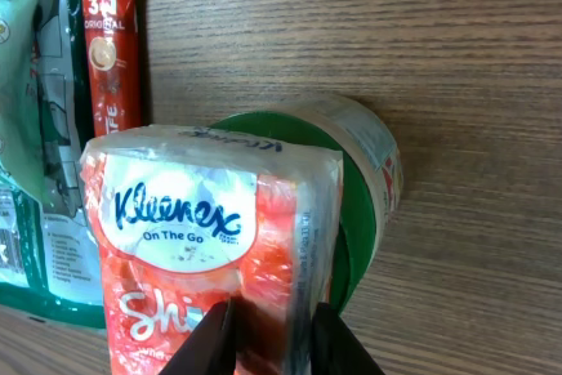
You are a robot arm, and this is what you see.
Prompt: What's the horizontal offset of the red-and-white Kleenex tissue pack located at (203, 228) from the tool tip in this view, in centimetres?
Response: 1.4 centimetres left.

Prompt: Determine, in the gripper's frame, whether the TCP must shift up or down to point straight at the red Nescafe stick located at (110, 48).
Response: Go up.

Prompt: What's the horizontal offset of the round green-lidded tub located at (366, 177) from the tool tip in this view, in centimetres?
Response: 2.7 centimetres right.

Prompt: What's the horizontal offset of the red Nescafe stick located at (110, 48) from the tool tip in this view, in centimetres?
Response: 8.1 centimetres left.

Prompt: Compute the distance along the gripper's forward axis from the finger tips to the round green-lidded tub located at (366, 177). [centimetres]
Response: Approx. 3.5 centimetres.

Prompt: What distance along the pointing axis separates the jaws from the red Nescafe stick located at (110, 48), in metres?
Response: 0.139 metres from the fingertips.

